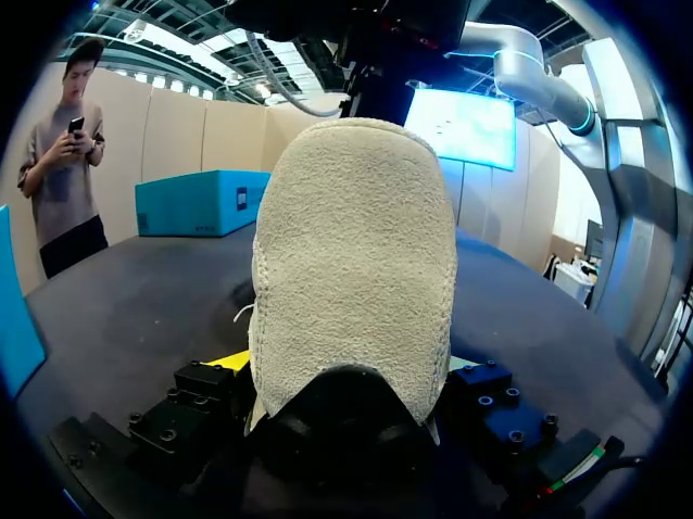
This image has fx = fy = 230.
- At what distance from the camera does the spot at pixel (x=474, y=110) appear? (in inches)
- 56.3 inches.
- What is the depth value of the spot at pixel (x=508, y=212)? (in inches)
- 75.3 inches.
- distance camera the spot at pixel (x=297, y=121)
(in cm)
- 226.1 centimeters.
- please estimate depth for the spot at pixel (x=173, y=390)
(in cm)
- 6.0 centimeters.
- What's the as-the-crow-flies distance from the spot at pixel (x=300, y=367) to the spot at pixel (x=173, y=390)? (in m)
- 0.055 meters.
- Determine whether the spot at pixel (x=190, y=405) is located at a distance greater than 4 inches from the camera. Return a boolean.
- False
